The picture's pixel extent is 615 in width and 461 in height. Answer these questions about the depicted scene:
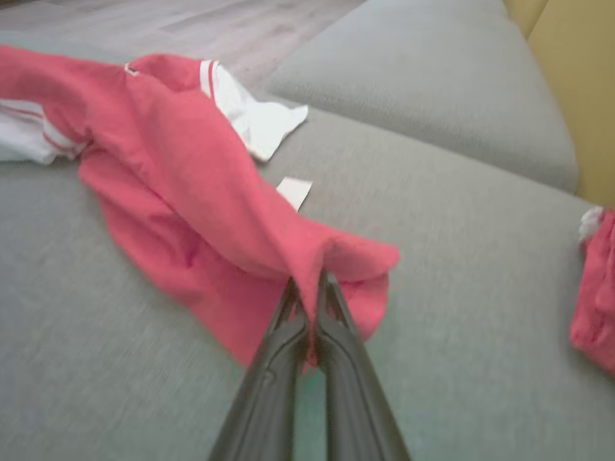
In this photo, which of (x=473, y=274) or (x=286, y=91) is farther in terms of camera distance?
(x=286, y=91)

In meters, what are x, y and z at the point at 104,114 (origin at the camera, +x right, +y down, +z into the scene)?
(-0.137, -0.078, 0.216)

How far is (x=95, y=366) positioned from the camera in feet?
0.510

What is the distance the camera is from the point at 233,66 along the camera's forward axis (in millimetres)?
1375

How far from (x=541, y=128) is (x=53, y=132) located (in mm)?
645

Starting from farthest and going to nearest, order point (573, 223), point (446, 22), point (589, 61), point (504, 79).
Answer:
point (446, 22) > point (589, 61) > point (504, 79) > point (573, 223)

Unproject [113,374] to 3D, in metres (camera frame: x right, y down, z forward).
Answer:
(-0.099, 0.073, 0.154)

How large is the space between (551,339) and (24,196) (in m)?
0.375

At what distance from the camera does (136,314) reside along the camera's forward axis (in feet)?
0.571

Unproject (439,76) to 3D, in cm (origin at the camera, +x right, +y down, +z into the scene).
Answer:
(22.7, -26.5, 56.1)

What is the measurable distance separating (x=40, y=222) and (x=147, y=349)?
12.3 centimetres

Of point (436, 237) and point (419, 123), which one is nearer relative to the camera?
point (436, 237)

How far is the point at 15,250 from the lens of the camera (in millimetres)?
192

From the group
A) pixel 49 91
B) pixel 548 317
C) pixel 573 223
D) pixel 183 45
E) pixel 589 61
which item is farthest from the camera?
pixel 183 45

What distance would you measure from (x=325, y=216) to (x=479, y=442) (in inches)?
6.60

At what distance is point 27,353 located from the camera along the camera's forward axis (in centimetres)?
15.6

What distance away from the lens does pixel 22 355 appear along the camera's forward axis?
155 millimetres

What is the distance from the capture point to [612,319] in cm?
17.5

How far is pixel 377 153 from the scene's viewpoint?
1.067ft

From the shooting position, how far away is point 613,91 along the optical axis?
0.545m

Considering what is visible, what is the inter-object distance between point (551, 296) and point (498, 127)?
36.0 cm

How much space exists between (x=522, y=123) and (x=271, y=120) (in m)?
0.425
